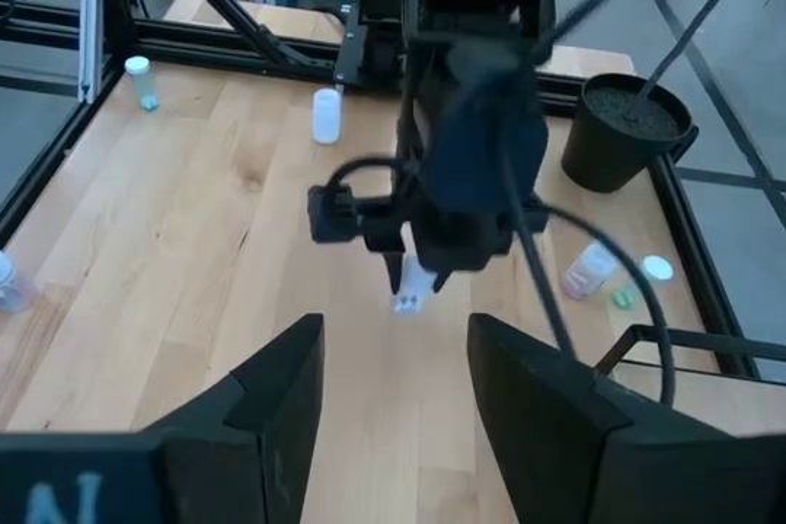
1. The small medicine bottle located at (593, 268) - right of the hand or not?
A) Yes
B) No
A) Yes
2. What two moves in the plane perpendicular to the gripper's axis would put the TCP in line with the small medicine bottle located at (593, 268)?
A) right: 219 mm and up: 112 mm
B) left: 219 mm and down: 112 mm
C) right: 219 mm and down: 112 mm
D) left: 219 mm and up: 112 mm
C) right: 219 mm and down: 112 mm
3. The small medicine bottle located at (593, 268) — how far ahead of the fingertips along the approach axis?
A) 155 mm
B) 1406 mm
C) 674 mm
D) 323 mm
D) 323 mm
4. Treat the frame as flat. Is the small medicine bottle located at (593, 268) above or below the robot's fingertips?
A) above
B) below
A) above
